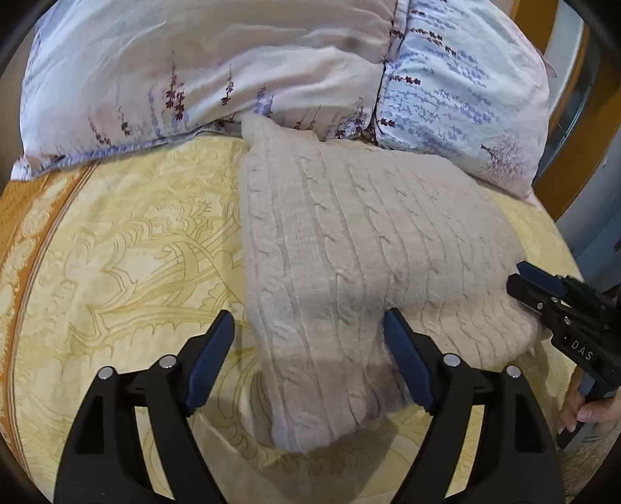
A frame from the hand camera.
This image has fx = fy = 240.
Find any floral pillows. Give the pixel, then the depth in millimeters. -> <240, 66>, 173 mm
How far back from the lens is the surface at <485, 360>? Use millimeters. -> 102 mm, roughly.
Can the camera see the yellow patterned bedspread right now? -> Yes
